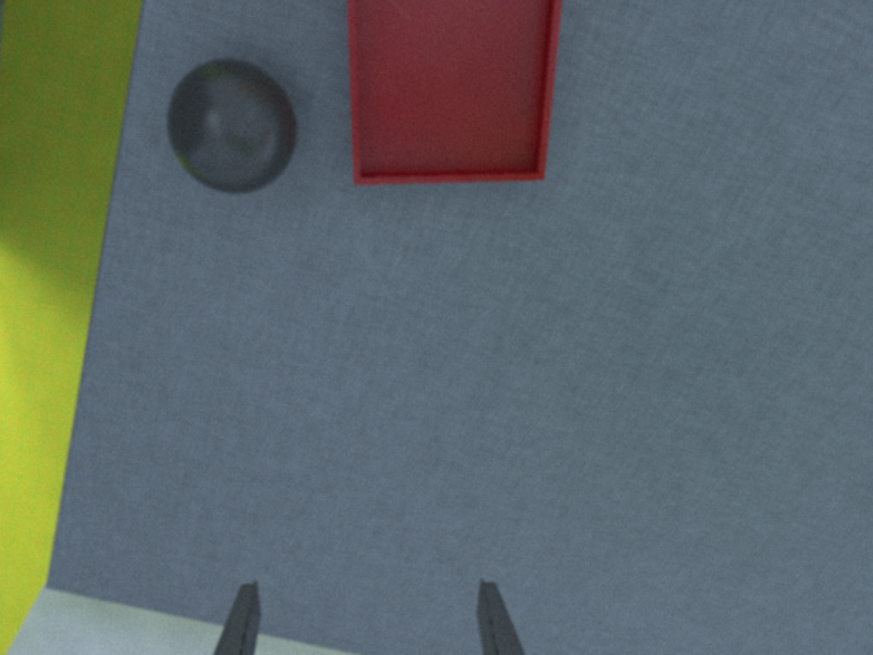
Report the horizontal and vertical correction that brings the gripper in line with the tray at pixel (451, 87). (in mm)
46 mm to the right and 58 mm up should do it.
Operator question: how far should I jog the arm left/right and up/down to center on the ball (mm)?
The offset is 63 mm to the left and 49 mm up.
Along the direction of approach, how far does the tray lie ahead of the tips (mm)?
Close to 302 mm.
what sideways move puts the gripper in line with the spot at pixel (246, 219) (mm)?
Roughly 73 mm to the left.
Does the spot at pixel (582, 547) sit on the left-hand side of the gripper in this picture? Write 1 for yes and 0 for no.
0
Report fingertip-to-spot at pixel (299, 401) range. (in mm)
My estimate: 336 mm.
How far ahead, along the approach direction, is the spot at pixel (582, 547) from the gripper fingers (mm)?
Close to 300 mm.
